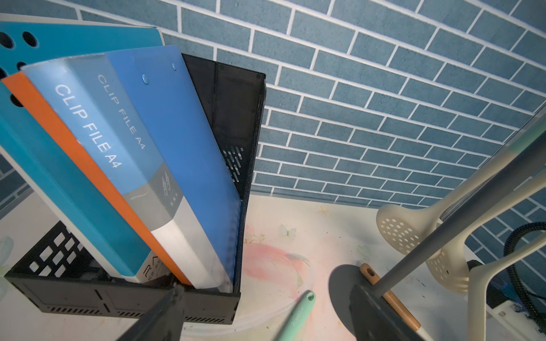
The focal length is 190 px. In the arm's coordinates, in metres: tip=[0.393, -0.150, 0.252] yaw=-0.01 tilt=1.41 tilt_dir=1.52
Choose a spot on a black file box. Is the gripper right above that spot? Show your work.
Black file box: pixel (230, 97)
Spot straight below the gripper: below the image
Gap right in the image ≈ -0.065 m
Gap up in the image ≈ 0.316 m
Image right, in the arm's axes = (cos(yaw), sin(yaw)) = (cos(-0.01), sin(-0.01)) = (1.000, -0.010)
Image up, in the arm's axes = (-sin(yaw), cos(yaw)) = (0.010, 1.000)
Move = gap right × image right + gap up × image up = -0.065 × (1.000, -0.010) + 0.316 × (0.010, 1.000) = (-0.062, 0.317) m
Goal = tip + move = (0.393, -0.150) + (-0.062, 0.317) = (0.331, 0.167) m
Length of the move = √((-0.062)² + 0.317²) = 0.323 m
Lined up (within 0.02 m)? 0.323 ≥ 0.02, so no
